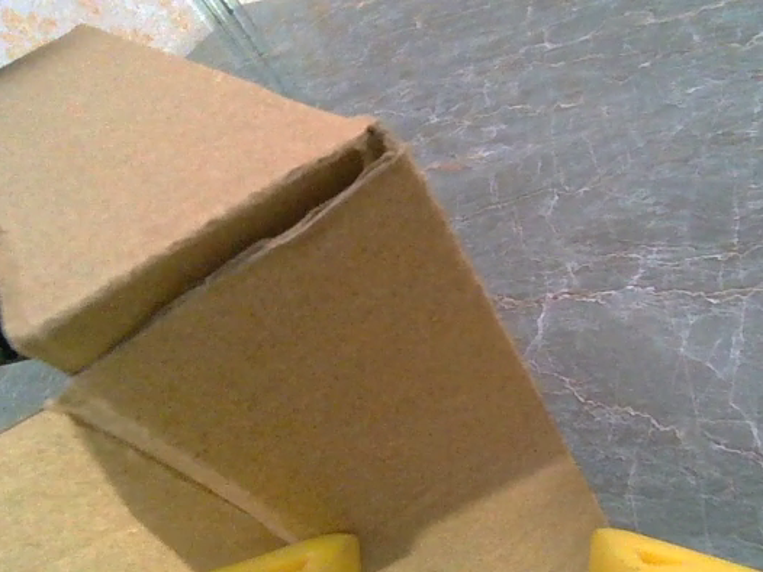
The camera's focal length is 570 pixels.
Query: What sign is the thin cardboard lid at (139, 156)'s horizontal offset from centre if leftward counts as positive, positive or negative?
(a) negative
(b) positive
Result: b
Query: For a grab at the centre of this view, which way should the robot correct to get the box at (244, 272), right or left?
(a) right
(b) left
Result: b
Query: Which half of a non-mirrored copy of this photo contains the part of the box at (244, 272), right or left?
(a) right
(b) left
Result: b
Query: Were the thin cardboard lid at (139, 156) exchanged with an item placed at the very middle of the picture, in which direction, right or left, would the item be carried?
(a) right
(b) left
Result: b
